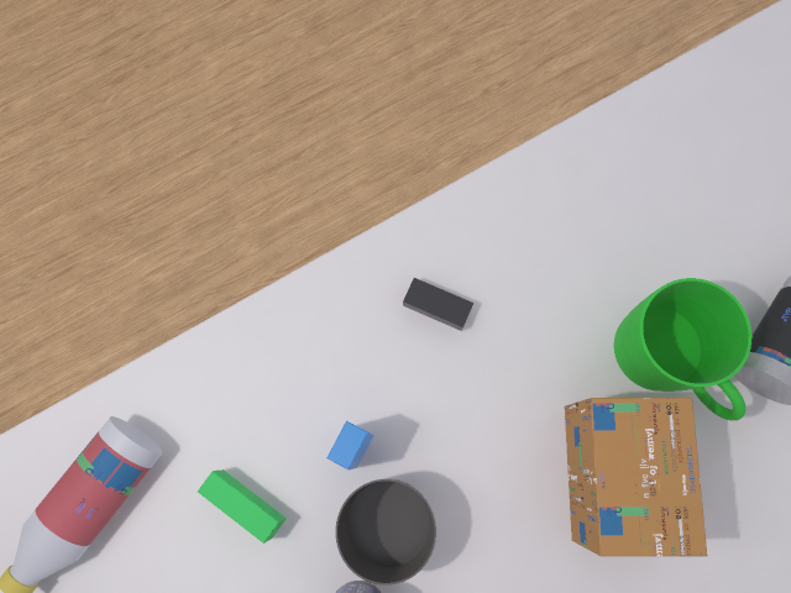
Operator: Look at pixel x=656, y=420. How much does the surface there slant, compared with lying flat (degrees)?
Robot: 0 deg
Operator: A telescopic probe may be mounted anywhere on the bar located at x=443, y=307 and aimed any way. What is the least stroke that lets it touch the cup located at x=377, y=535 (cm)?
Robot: 15.1 centimeters
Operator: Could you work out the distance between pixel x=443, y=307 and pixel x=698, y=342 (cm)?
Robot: 24.5 centimeters
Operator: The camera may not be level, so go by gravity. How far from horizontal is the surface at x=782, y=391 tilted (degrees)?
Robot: 89 deg
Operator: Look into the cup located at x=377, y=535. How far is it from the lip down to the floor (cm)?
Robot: 6.7 centimeters
